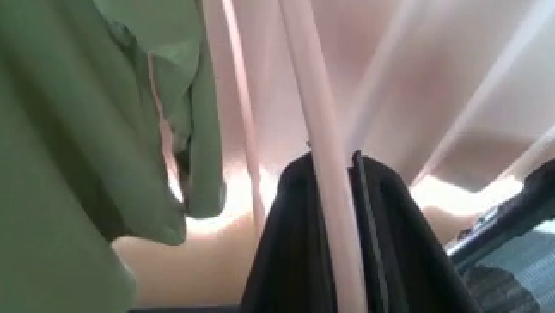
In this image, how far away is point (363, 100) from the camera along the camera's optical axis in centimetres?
81.0

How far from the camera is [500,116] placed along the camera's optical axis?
2.980 feet

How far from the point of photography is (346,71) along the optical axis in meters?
0.757

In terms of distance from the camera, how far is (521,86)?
0.819 metres

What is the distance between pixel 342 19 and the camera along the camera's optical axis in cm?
65.2

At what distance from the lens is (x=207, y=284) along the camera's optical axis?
1013 mm

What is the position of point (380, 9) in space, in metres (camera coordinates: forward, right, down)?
(0.638, 0.117, -0.165)

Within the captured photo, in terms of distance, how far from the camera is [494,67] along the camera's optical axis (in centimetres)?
77.5

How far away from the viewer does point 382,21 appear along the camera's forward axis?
2.162ft

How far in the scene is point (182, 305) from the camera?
3.275ft
